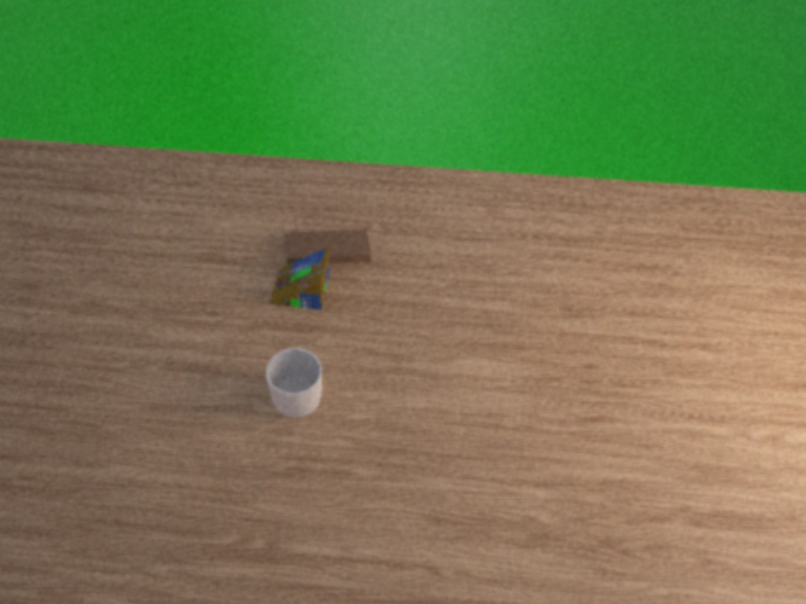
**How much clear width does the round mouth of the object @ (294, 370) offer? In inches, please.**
2.5

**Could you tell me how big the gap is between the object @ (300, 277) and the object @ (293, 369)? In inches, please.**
4.6

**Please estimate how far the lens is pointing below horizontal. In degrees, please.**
48

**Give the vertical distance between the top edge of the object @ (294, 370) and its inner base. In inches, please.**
2.2

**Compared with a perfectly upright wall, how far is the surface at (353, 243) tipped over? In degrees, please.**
90

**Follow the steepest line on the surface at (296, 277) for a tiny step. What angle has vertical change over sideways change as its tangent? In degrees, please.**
37

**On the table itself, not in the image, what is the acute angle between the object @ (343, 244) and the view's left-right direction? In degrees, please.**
9

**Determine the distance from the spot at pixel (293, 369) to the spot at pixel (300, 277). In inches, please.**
6.0

